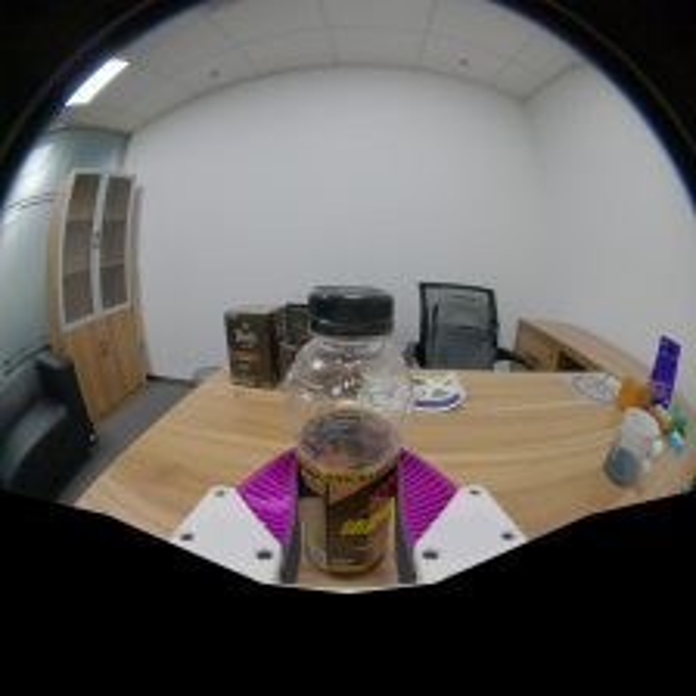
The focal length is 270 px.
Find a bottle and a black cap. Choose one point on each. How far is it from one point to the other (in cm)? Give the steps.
Bottle: pixel (349, 393), depth ~ 10.3 cm
Black cap: pixel (334, 309), depth ~ 10.2 cm
Difference in the image plane ~ 3.2 cm
Depth difference = 10.3 - 10.2 = 0.1 cm
Straight-line distance = sqrt(difference in the image plane**2 + depth difference**2) = sqrt(3.2**2 + 0.1**2) = 3.2 cm
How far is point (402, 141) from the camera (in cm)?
133.9
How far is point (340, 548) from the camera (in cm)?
14.0
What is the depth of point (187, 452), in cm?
31.1
